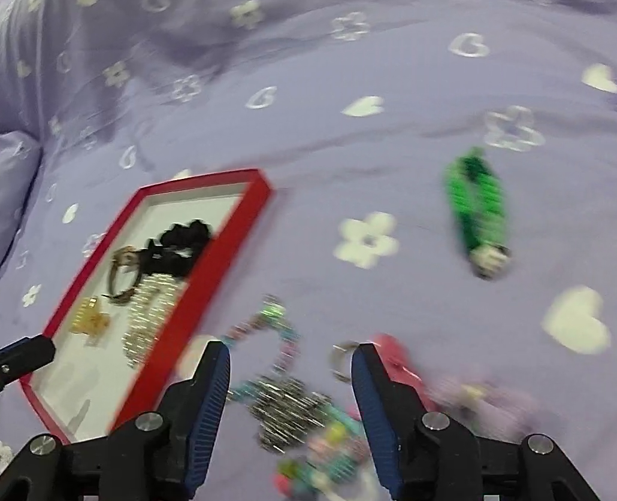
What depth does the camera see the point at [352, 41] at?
38.8 centimeters

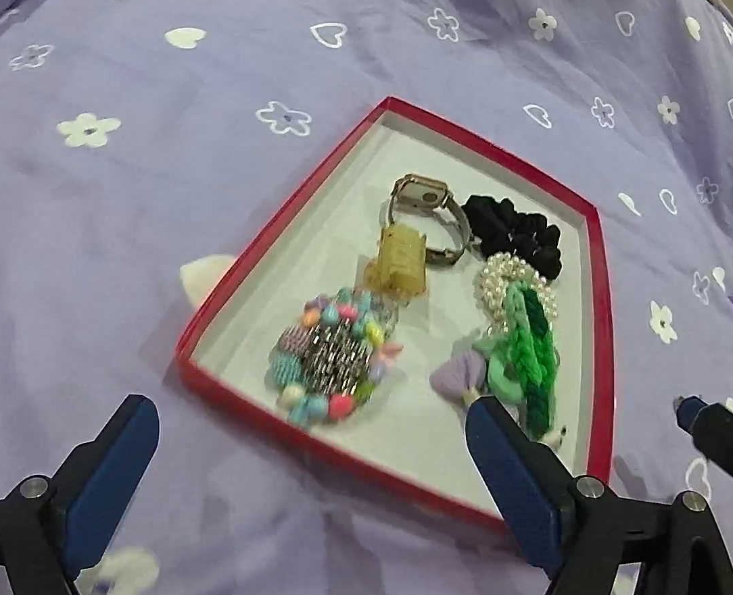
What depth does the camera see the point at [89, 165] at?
20.0 centimeters

